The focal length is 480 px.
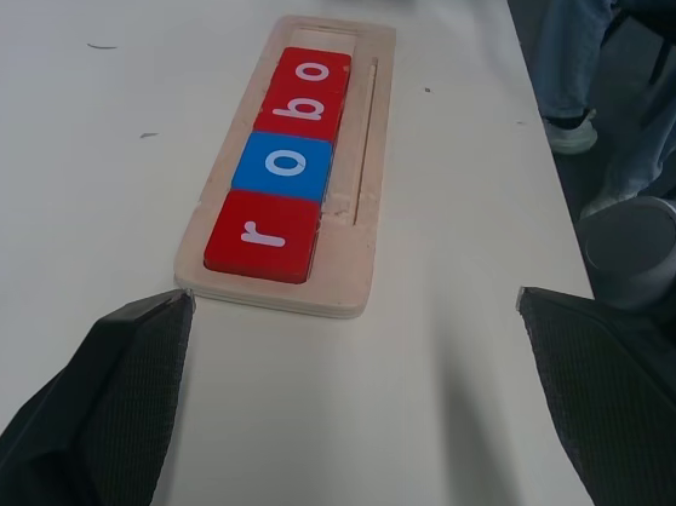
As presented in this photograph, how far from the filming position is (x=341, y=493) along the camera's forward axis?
125 mm

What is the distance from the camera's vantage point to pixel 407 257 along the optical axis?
0.577 feet

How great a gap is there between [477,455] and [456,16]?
0.253 metres

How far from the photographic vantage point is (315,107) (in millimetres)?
210

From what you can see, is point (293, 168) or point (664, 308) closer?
point (293, 168)

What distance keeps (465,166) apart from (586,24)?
3.261 feet

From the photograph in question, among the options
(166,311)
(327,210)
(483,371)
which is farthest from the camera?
(327,210)

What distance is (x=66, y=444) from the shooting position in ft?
0.183

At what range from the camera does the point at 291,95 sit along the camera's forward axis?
214 mm

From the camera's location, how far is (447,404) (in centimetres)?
14.2

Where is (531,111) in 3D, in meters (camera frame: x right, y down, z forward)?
(0.094, -0.069, 0.236)

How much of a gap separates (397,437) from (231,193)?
100mm

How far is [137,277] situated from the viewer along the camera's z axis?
0.159 metres

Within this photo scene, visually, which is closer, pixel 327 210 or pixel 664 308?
pixel 327 210

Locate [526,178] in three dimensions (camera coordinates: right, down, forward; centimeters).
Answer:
(8.0, -3.2, 20.7)

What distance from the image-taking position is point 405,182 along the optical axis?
20.0cm

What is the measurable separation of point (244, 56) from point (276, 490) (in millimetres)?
204

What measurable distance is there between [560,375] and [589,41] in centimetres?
111.8

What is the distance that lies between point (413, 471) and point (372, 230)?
83 mm

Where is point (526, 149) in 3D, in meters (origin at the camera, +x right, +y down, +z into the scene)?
(0.085, -0.047, 0.219)

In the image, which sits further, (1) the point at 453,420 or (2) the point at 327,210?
(2) the point at 327,210

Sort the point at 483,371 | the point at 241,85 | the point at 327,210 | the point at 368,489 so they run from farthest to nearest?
the point at 241,85, the point at 327,210, the point at 483,371, the point at 368,489

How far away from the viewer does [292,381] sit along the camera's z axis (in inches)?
5.62
